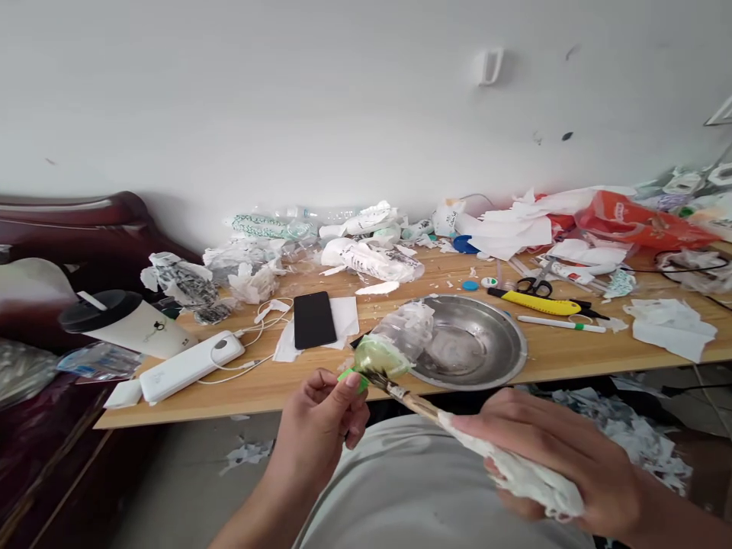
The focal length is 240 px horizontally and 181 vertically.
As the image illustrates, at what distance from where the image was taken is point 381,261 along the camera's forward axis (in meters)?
0.378

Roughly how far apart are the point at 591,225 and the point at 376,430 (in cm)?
69.1

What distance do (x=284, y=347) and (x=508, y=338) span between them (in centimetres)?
37.2

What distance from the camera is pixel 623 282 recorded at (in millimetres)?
456

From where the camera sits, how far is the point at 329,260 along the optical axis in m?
0.496

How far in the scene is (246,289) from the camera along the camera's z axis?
507 millimetres

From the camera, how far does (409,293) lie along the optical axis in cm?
52.1

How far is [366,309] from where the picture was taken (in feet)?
1.630

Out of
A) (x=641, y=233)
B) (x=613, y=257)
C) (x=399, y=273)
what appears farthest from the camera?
(x=613, y=257)

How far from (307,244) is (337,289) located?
0.222m

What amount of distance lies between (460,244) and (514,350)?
1.261 feet

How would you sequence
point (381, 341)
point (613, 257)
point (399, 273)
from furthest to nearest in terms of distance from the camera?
1. point (613, 257)
2. point (399, 273)
3. point (381, 341)

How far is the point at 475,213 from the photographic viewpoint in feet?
2.289

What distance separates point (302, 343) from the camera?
0.440m

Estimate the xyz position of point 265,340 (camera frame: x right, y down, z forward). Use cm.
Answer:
(-18.7, 16.3, 45.8)

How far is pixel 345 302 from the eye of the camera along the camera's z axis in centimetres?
51.6

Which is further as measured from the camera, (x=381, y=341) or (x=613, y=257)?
(x=613, y=257)

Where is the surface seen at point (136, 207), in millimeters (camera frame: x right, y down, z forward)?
(-544, -212, 589)

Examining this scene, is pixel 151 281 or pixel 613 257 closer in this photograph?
pixel 151 281

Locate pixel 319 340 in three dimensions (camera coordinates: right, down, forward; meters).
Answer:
(-0.083, 0.158, 0.442)

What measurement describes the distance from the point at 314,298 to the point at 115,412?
372 millimetres

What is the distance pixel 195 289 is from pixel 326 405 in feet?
1.174

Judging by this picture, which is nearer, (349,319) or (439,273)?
(349,319)
